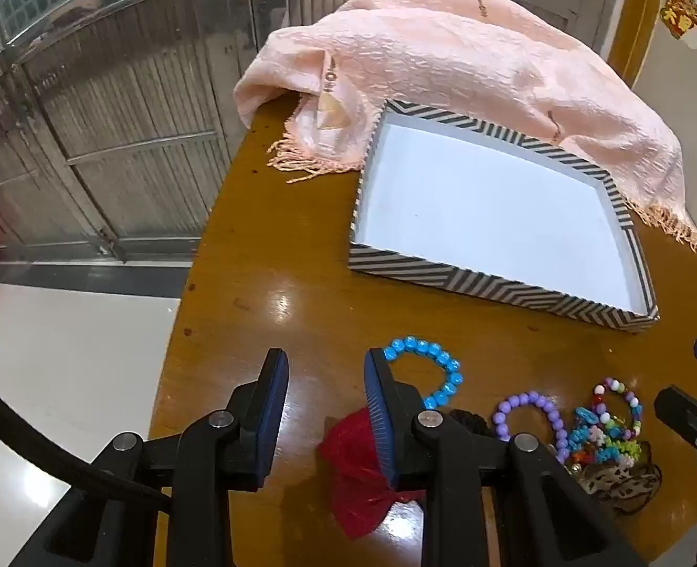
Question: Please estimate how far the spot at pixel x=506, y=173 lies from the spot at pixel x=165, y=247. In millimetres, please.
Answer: 1211 millimetres.

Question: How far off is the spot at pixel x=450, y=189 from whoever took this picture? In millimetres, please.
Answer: 314 millimetres.

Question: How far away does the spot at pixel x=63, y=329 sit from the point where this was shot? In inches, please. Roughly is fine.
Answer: 39 inches.

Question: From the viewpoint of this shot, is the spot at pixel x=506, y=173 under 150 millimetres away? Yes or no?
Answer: No.

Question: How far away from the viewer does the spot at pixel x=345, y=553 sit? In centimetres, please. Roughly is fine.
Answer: 16 centimetres.

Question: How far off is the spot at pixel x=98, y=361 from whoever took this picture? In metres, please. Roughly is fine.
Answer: 0.96 metres.

